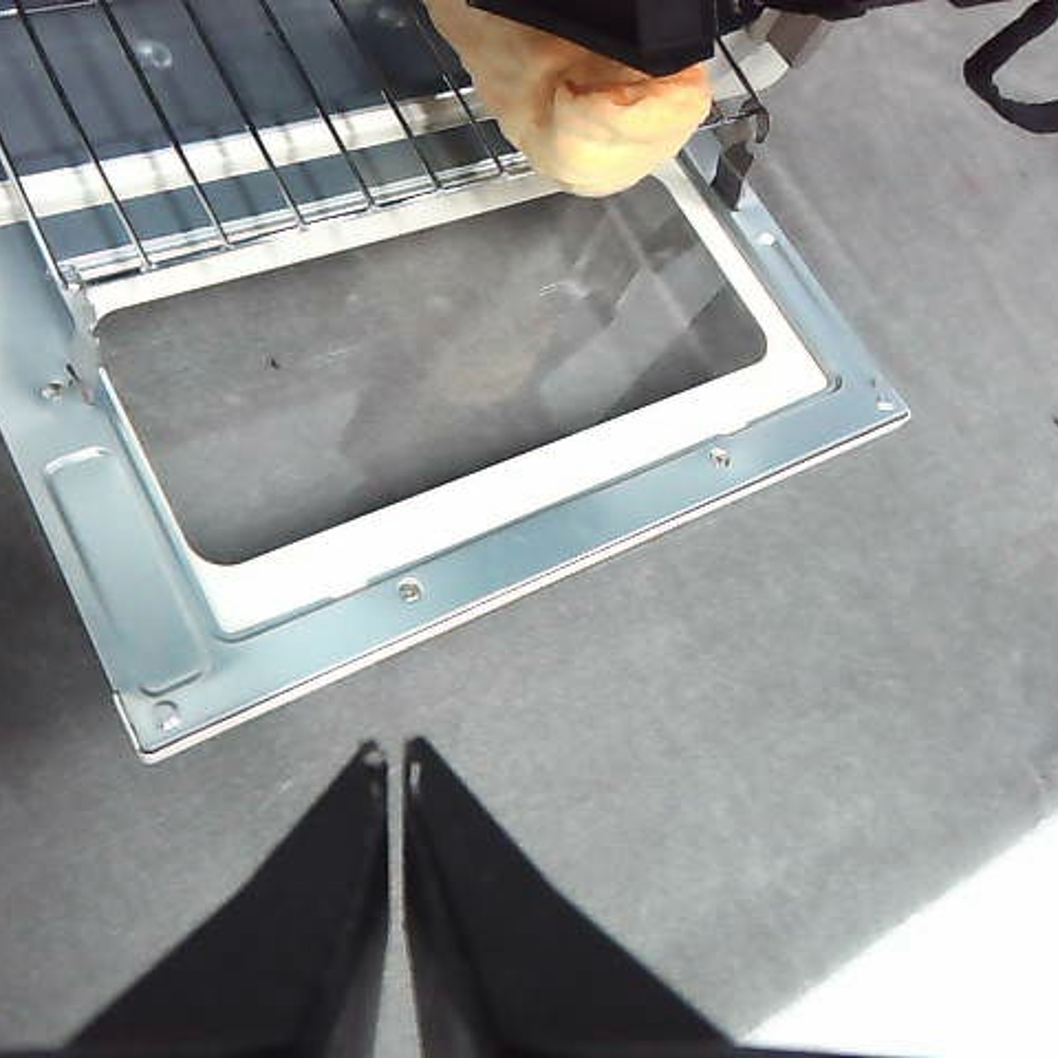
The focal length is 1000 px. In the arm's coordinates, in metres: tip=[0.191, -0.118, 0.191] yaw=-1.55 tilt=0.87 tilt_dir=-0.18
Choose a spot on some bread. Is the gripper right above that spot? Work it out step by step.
Bread: at (594, 122)
Where the gripper would land: (262, 909)
Gap right in the image: about 0.069 m
Gap up in the image: about 0.194 m
Image right, in the arm's axes = (cos(yaw), sin(yaw)) = (cos(-1.55), sin(-1.55)) = (0.021, -1.000)
Image up, in the arm's axes = (-sin(yaw), cos(yaw)) = (1.000, 0.021)
Move = gap right * image right + gap up * image up = 0.069 * (0.021, -1.000) + 0.194 * (1.000, 0.021) = (0.195, -0.065) m
Goal = tip + move = (0.191, -0.118) + (0.195, -0.065) = (0.386, -0.183) m
Distance to move = sqrt(0.195^2 + (-0.065)^2) = 0.206 m
Lined up (within 0.02 m)? 0.206 >= 0.02, so no
